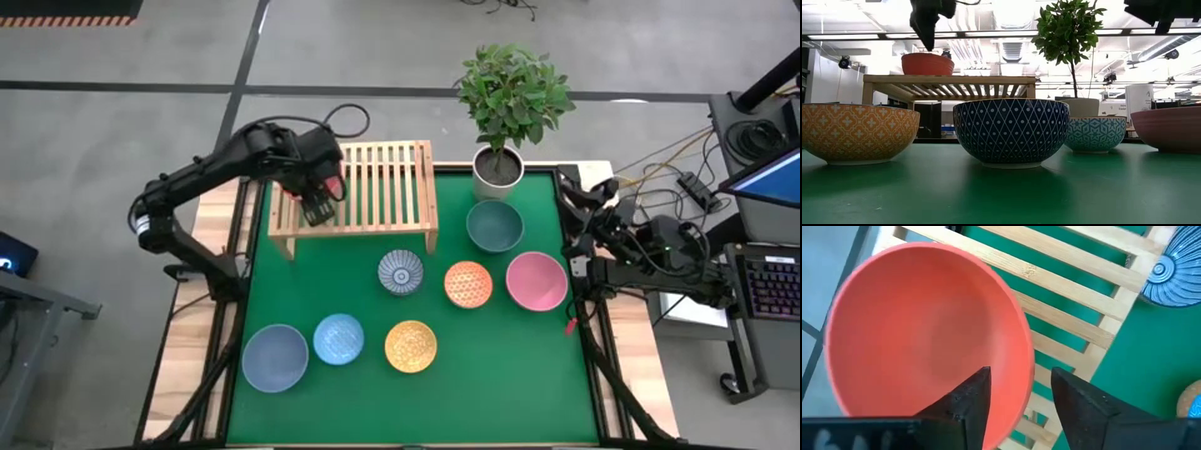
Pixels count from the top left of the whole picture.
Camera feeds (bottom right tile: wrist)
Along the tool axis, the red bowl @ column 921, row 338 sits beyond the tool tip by 0.07 m.
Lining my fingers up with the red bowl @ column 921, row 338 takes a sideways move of 0.08 m to the left.
